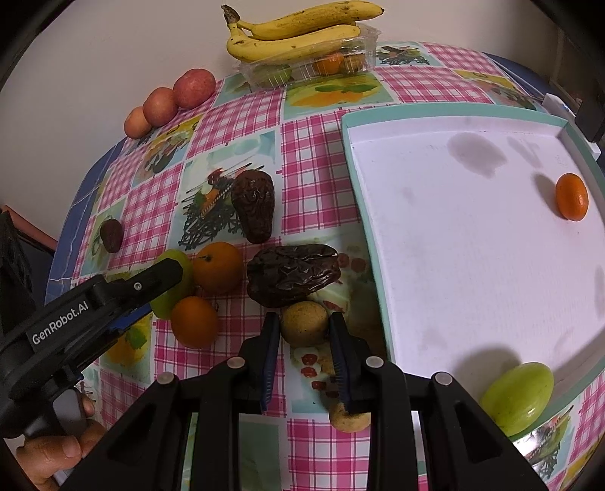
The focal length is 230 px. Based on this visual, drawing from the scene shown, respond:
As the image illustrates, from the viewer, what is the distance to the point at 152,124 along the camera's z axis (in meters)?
0.315

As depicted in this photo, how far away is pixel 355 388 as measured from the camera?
7.0 centimetres

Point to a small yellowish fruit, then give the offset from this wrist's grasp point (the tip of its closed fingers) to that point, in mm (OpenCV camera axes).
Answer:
(304, 323), offset (1, -4, -15)

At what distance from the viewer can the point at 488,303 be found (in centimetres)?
10.5

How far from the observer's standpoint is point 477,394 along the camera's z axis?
0.293ft

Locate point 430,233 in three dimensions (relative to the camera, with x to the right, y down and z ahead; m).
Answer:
(0.081, -0.016, 0.130)

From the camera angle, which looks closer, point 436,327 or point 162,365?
point 436,327

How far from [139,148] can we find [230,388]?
0.454m

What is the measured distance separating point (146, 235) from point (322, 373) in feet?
0.744

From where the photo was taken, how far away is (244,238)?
6.78 inches

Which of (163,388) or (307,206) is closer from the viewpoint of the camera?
(163,388)

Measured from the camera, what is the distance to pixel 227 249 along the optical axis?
14.6 centimetres

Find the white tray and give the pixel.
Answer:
(454,242)

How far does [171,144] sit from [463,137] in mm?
356

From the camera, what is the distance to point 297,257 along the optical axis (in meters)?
0.131

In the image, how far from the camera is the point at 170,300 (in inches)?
5.83

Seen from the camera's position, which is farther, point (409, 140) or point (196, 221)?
point (196, 221)

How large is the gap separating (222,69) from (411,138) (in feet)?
1.276

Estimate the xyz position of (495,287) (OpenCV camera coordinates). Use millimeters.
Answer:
(121, 17, 106)
